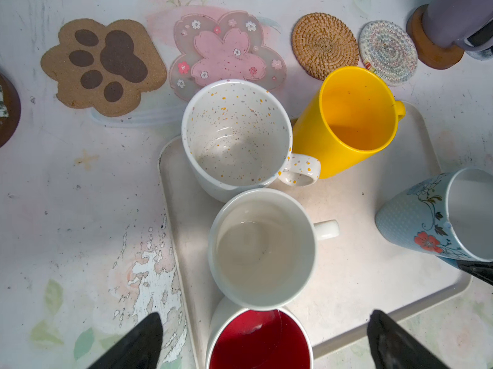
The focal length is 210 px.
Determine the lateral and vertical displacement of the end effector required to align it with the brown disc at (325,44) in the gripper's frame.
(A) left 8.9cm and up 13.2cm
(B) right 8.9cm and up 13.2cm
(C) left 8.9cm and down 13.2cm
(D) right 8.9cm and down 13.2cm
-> B
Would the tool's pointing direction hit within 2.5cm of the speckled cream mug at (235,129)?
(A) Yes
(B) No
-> B
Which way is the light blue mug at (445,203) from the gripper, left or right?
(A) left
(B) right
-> B
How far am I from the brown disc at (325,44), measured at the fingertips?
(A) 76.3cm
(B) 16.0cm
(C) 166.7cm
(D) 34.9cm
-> D
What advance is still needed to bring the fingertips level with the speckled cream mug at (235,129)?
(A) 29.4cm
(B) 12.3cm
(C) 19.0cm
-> C
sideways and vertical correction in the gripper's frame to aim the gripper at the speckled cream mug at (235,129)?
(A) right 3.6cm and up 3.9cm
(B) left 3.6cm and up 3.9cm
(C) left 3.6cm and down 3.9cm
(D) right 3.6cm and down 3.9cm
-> B
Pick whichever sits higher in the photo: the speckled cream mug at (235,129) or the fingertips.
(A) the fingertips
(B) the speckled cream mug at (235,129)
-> B
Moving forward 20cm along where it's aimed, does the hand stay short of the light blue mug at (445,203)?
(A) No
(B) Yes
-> A
